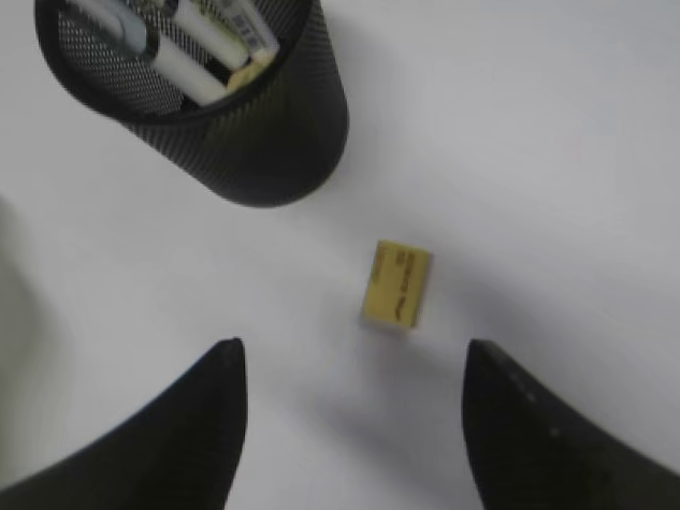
Say which is more distant from the camera: the surface at (617,282) or the surface at (229,100).

the surface at (617,282)

Can you tell me which is farther away, the surface at (257,61) or the surface at (510,166)?

the surface at (510,166)

Could you estimate how far the surface at (532,312) is from the camera in cm?

approximately 22 cm

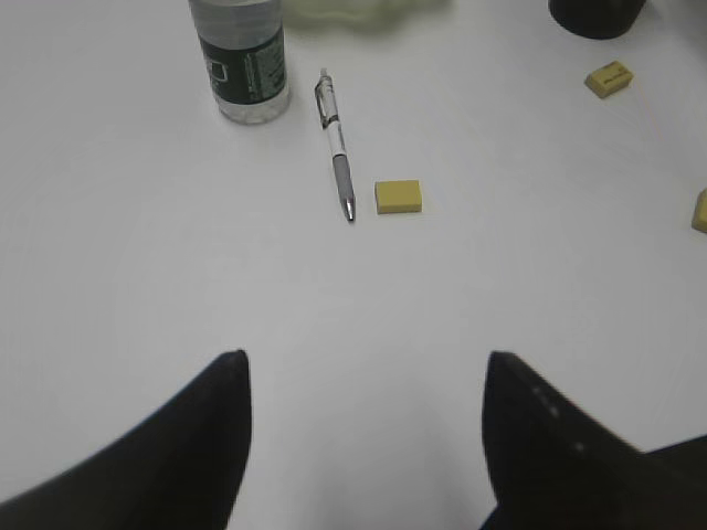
Could you estimate how far the surface at (583,237) is from the camera in cm?

approximately 38 cm

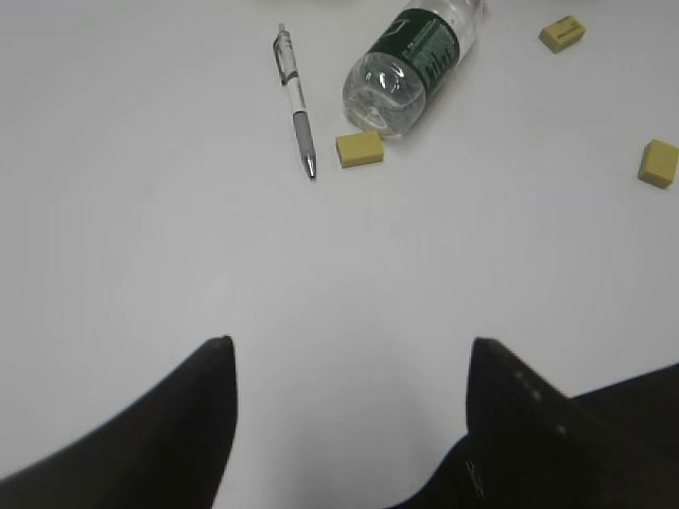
Could you estimate how far the surface at (11,263) is from the camera in cm?

approximately 33 cm

